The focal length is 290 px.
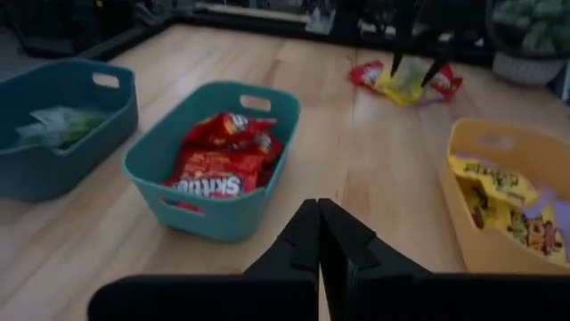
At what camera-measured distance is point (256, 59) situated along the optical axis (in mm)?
504

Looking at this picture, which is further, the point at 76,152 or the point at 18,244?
the point at 76,152

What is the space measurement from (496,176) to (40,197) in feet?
1.20

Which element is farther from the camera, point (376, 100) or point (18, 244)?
point (376, 100)

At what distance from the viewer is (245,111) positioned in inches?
12.04

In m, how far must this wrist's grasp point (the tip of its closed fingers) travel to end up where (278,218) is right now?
0.14

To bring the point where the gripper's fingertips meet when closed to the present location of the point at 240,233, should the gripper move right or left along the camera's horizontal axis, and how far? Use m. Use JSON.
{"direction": "left", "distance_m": 0.045}

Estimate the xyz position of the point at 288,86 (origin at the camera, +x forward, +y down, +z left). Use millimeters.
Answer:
(430, -114, -2)

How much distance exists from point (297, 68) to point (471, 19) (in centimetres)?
25.6

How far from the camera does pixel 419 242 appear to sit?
0.23m

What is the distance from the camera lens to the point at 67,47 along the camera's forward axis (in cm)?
230.4

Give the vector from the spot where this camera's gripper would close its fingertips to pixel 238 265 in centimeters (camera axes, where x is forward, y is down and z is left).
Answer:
(9.8, 5.4, 4.5)

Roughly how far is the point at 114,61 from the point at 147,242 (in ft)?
1.21

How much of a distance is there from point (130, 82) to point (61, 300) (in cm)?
21.4

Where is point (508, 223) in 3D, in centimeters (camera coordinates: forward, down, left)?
(20.8, 4.3, -16.2)

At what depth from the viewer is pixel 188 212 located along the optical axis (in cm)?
19.4

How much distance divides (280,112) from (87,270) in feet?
0.66

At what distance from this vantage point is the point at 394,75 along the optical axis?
0.42 m

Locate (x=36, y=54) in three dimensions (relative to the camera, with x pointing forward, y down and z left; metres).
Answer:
(2.380, -0.905, 2.080)

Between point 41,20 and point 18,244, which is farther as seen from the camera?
point 41,20

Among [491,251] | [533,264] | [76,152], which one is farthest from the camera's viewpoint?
[76,152]

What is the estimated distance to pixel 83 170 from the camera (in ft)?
0.83

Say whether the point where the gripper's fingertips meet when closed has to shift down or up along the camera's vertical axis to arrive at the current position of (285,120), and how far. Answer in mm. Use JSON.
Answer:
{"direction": "up", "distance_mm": 61}

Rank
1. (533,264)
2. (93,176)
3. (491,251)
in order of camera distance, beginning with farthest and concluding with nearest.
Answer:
(93,176) → (491,251) → (533,264)

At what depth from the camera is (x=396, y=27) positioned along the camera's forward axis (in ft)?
1.24

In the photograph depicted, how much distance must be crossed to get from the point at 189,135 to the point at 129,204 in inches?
3.05

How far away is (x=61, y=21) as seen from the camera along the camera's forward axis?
2.18 metres
